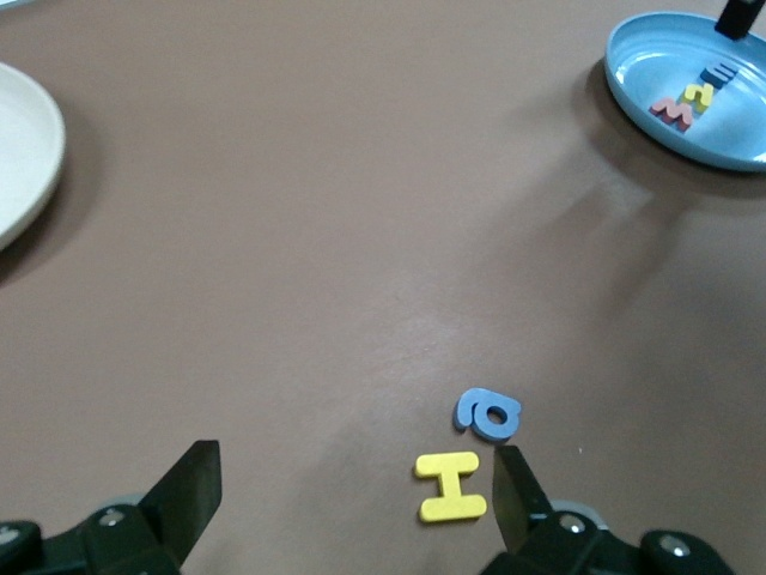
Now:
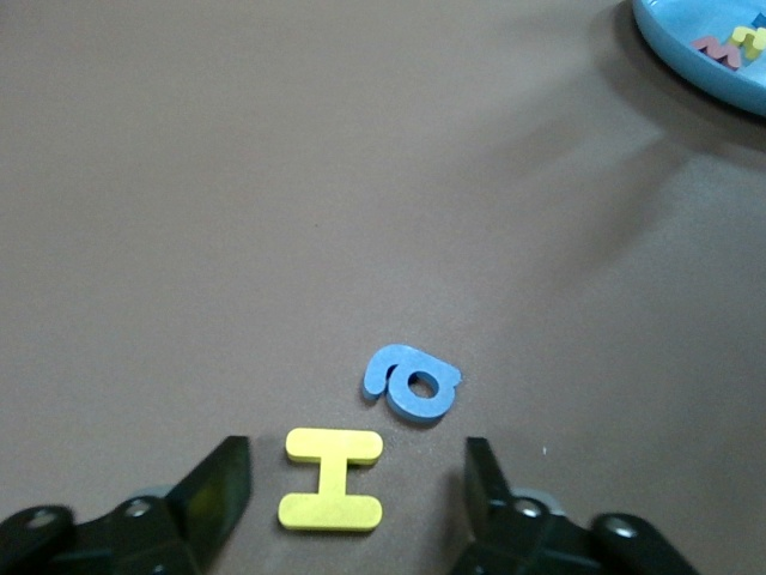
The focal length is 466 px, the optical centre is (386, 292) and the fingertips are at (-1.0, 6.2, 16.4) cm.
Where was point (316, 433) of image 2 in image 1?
[435, 456]
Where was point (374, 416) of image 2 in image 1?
[465, 439]
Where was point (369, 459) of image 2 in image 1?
[471, 470]
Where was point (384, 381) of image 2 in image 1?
[471, 415]
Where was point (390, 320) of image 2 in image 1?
[465, 368]
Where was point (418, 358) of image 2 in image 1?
[490, 396]
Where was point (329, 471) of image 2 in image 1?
[448, 481]
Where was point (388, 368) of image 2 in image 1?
[472, 406]
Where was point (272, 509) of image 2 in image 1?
[412, 511]
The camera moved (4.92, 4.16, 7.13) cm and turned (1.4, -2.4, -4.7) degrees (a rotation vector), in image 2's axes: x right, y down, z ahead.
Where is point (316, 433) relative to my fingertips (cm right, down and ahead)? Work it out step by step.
Same point in image 1: (435, 456)
Lens distortion: small
Corrected for the turn = (435, 456) rotated by (-1.4, 2.4, 4.7) degrees = (441, 474)
Shift in x = 441 - 316 = 125 px
Pixels from centre = 441 - 386 = 55 px
Depth = (focal length × move right - pixels from centre × move ahead) / shift = (466 × 4.92 - 55 × 7.13) / 125 = (2292.72 - 392.15) / 125 = 1900.57 / 125 = 15.2 cm
Right of the camera = (x - centre x) × depth / focal length = (316 - 386) × 15.2 / 466 = -2.3 cm
Down from the camera = (y - centre y) × depth / focal length = (433 - 292) × 15.2 / 466 = 4.6 cm
From the fingertips = (right, down, depth) - fingertips = (-2.3, 4.6, 15.2) - (-1.0, 6.2, 16.4) = (-1.3, -1.6, -1.2) cm
Between the fingers? maybe
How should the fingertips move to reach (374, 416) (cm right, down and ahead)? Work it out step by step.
Same point in image 1: (465, 439)
Lens distortion: small
Corrected for the turn = (465, 439) rotated by (-1.4, 2.4, 4.7) degrees = (473, 460)
Shift in x = 473 - 374 = 99 px
Pixels from centre = 473 - 386 = 87 px
Depth = (focal length × move right - pixels from centre × move ahead) / shift = (466 × 4.92 - 87 × 7.13) / 99 = (2292.72 - 620.31) / 99 = 1672.41 / 99 = 16.9 cm
Right of the camera = (x - centre x) × depth / focal length = (374 - 386) × 16.9 / 466 = -0.4 cm
Down from the camera = (y - centre y) × depth / focal length = (416 - 292) × 16.9 / 466 = 4.5 cm
From the fingertips = (right, down, depth) - fingertips = (-0.4, 4.5, 16.9) - (-1.0, 6.2, 16.4) = (0.6, -1.7, 0.5) cm
Between the fingers? maybe
